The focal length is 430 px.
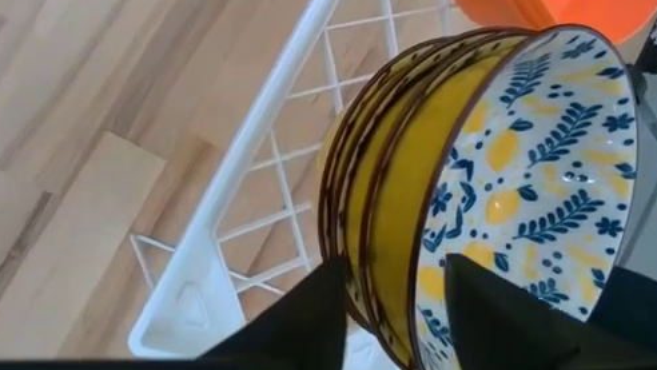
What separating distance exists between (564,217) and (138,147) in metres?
0.26

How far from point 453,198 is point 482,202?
0.051ft

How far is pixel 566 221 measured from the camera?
0.17 meters

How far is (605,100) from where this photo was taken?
0.14 metres

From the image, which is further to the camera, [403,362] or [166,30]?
[166,30]

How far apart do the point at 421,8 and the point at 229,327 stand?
31.4cm

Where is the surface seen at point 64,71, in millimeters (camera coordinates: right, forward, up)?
(-160, 277, 69)

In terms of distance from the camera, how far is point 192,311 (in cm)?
18.5

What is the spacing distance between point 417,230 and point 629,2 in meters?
0.20

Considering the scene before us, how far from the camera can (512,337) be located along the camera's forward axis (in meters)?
0.07

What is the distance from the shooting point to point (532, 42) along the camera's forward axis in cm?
11.5

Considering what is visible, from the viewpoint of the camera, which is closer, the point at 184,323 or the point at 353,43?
the point at 184,323

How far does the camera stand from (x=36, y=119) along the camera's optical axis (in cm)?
27.4

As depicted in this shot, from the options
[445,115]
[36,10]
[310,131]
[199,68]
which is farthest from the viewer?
[310,131]

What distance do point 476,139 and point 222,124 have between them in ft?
0.68

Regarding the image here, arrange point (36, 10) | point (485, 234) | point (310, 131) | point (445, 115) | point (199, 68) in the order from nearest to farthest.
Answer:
1. point (445, 115)
2. point (485, 234)
3. point (36, 10)
4. point (199, 68)
5. point (310, 131)

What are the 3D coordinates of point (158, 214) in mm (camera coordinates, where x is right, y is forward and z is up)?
(-119, 312, -21)

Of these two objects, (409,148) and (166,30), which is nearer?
(409,148)

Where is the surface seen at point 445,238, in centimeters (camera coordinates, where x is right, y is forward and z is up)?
(4.8, 17.5, -2.2)

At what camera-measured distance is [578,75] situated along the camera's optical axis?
140mm

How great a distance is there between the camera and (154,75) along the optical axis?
29.8 cm

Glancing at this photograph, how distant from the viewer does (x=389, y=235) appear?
0.355 feet

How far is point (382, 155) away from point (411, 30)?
11.82 inches
